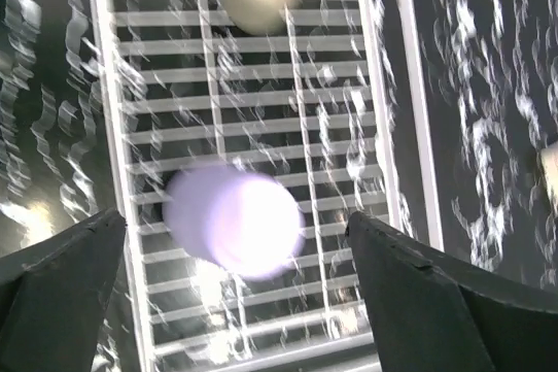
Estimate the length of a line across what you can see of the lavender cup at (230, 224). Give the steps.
True size ≈ 6.3 cm
Endpoints: (213, 263), (254, 172)
Size in pixels = √((254 − 213)² + (263 − 172)²) = 100 px
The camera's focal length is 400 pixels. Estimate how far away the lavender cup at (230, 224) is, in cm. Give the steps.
Depth = focal length × true size ÷ size in pixels = 400 × 6.3 ÷ 100 = 25.2 cm
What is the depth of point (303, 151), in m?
0.436
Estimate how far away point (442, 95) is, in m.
0.485
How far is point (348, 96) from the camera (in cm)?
45.2
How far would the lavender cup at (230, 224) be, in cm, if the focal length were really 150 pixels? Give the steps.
Depth = focal length × true size ÷ size in pixels = 150 × 6.3 ÷ 100 = 9.4 cm
